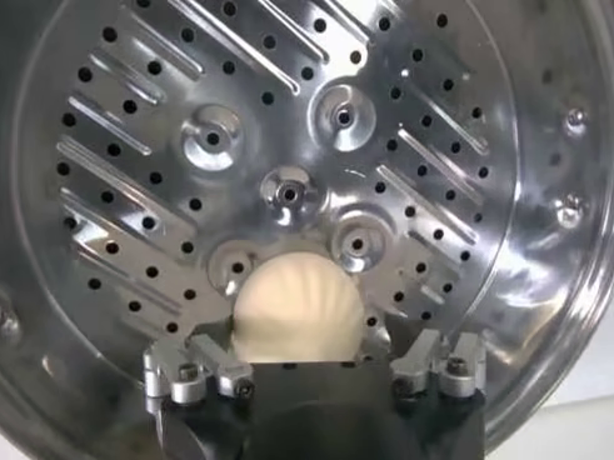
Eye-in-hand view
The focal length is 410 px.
<question>For this image, is pixel column 111, row 176 less than 400 mm away from the camera?
A. No B. Yes</question>
<answer>B</answer>
<question>For this image, is pixel column 609, row 244 less than 100 mm away from the camera?
A. Yes B. No</question>
<answer>B</answer>
<question>For this image, is pixel column 58, row 181 less than 150 mm away from the camera?
A. Yes B. No</question>
<answer>B</answer>
<question>For this image, is pixel column 372, row 284 less than 100 mm away from the camera?
A. Yes B. No</question>
<answer>B</answer>
<question>For this image, is pixel column 170, row 31 less than 500 mm away from the camera?
A. No B. Yes</question>
<answer>B</answer>
<question>For this image, is pixel column 221, row 88 less than 100 mm away from the camera?
A. No B. Yes</question>
<answer>A</answer>
